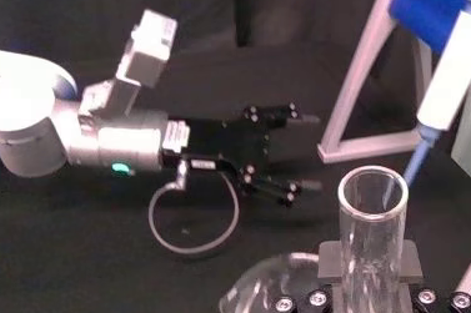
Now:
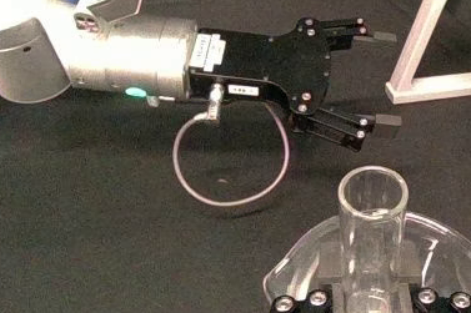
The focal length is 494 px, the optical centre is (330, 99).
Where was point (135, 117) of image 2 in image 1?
[111, 180]
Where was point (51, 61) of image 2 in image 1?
[55, 146]
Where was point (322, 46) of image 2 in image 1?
[263, 128]
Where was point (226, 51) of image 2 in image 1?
[190, 135]
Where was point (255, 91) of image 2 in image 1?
[212, 165]
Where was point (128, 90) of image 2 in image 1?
[114, 165]
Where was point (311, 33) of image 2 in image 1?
[255, 118]
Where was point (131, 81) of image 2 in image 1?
[117, 159]
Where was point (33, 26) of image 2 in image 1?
[45, 123]
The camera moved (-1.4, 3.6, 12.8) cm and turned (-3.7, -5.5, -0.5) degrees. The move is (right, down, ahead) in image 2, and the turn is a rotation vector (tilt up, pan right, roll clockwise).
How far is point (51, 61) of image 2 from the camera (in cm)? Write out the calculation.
Same point in image 1: (55, 146)
Lens distortion: small
Corrected for the turn = (55, 146) rotated by (3.7, 5.5, 0.5) degrees = (115, 110)
Parallax in x = 115 − 51 = 64 px
Pixels from centre = 115 − 330 = -215 px
Depth = (focal length × move right − pixels from centre × move ahead) / parallax = (494 × (-1.4) − (-215) × 12.8) / 64 = (-691.6 − (-2752)) / 64 = 2060.4 / 64 = 32.2 cm
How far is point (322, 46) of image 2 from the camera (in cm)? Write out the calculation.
Same point in image 1: (263, 128)
Lens distortion: small
Corrected for the turn = (263, 128) rotated by (3.7, 5.5, 0.5) degrees = (311, 96)
Parallax in y = 96 − 46 = 50 px
Pixels from centre = 96 − 99 = -3 px
Depth = (focal length × move down − pixels from centre × move ahead) / parallax = (494 × 3.6 − (-3) × 12.8) / 50 = (1778.4 − (-38.4)) / 50 = 1816.8 / 50 = 36.3 cm
